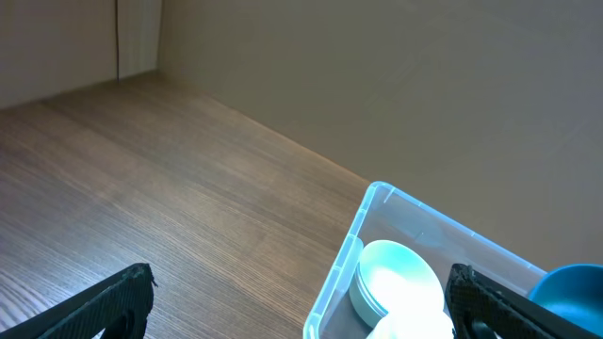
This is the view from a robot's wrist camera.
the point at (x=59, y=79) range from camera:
55.1 cm
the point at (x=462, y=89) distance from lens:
52.7 cm
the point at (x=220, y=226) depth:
45.3 cm
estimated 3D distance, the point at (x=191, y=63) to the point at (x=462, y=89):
57.7 cm
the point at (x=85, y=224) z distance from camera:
38.5 cm
